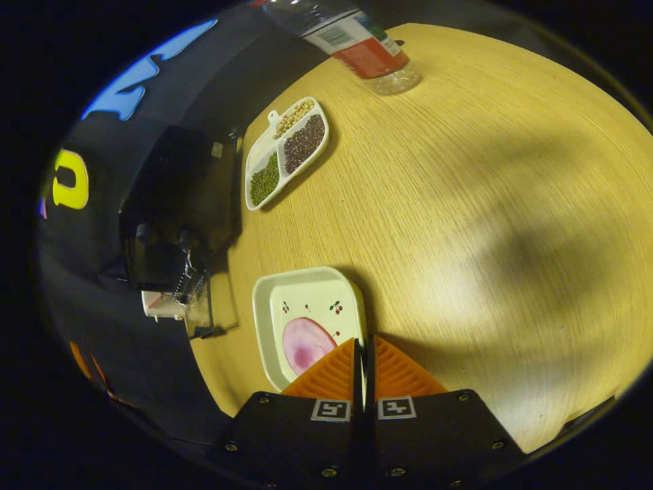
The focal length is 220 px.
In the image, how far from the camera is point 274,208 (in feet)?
0.837

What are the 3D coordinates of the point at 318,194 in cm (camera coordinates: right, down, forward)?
(-0.8, -5.4, 20.2)

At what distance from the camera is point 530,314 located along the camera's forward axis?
0.236ft

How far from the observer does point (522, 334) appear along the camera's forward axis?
73mm

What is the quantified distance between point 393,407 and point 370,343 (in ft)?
0.221

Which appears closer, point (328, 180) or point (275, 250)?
point (328, 180)

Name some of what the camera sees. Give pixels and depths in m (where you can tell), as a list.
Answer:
- oven [171, 204]
- wooden table [501, 204]: 0.093 m
- plastic bottle [366, 47]
- white square plate [308, 306]: 0.187 m

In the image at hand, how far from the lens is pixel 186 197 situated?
262mm

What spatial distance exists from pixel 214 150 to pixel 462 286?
17.50 inches

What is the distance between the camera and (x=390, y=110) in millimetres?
158

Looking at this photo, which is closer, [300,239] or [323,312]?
[323,312]

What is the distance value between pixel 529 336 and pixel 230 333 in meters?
0.404

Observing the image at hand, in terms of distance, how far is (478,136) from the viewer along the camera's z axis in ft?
0.340

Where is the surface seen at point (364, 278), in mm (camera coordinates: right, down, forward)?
(27, 28, 154)

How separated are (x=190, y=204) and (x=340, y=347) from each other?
0.932 feet

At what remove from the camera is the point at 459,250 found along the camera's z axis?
109 millimetres

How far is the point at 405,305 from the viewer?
128mm

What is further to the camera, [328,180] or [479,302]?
[328,180]
